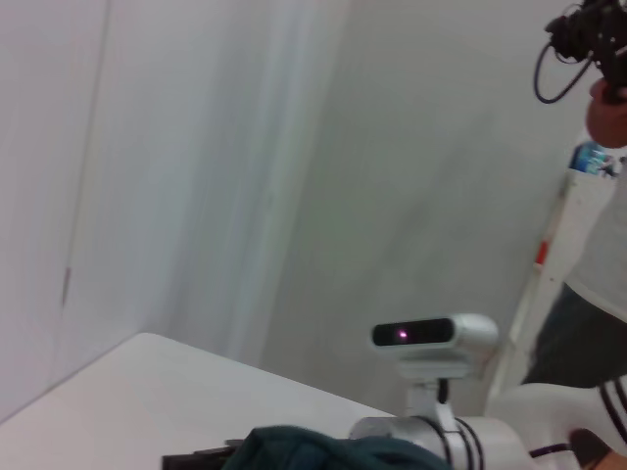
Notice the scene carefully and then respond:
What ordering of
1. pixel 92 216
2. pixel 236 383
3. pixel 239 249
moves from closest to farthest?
pixel 92 216 → pixel 236 383 → pixel 239 249

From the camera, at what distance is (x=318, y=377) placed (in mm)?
1692

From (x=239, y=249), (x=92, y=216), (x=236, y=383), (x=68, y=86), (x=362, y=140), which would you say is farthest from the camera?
(x=362, y=140)

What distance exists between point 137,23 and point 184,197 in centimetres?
28.8

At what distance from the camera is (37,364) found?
0.614m

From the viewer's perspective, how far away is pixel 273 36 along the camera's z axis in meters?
0.995

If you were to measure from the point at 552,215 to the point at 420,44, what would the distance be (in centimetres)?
56.7

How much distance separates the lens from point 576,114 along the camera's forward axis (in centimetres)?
155.2

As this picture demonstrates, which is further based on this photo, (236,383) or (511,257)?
(511,257)

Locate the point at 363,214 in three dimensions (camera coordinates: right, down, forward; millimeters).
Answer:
(151, -61, 1580)

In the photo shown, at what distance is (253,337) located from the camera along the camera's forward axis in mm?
1509

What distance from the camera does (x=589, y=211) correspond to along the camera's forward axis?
152.3cm

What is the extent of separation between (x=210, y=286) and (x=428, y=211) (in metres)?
0.737

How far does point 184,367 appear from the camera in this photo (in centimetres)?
80.3

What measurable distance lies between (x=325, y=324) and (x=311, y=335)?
0.172 feet

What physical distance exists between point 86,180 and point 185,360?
1.076ft

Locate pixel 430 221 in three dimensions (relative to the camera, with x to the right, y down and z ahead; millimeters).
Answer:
(330, -43, 1597)

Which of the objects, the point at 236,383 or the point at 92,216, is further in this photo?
the point at 236,383

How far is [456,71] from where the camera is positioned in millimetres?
1551

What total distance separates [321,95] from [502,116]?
0.482 metres

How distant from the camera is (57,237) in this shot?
0.571 meters

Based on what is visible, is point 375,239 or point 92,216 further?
point 375,239

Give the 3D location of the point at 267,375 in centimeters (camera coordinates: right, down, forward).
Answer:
(-5.5, 19.5, 84.6)
